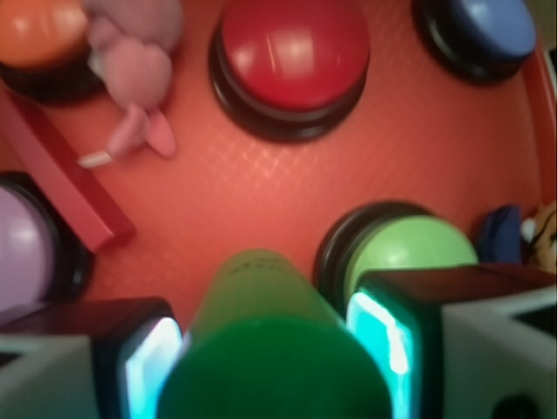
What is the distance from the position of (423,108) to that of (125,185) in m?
0.185

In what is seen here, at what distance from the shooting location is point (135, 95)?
0.453ft

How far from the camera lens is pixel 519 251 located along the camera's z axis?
0.154 meters

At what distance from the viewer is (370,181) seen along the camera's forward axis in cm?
17.1

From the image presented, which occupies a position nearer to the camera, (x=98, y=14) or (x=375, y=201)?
(x=98, y=14)

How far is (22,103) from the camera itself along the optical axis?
138mm

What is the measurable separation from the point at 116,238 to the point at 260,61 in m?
0.111

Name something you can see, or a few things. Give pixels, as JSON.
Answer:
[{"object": "block", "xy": [261, 349]}]

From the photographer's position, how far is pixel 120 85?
13.4 cm

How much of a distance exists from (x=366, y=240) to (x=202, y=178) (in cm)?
9.4

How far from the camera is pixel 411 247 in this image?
5.29 inches

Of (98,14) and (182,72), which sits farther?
(182,72)

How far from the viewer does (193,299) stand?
163mm

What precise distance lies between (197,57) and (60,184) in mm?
102

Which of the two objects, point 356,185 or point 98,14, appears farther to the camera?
point 356,185

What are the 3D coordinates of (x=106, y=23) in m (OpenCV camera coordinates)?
(-0.074, -0.089, 0.125)

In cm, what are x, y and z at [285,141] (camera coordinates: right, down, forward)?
(1.2, -4.2, 16.7)

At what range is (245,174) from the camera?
0.545 feet
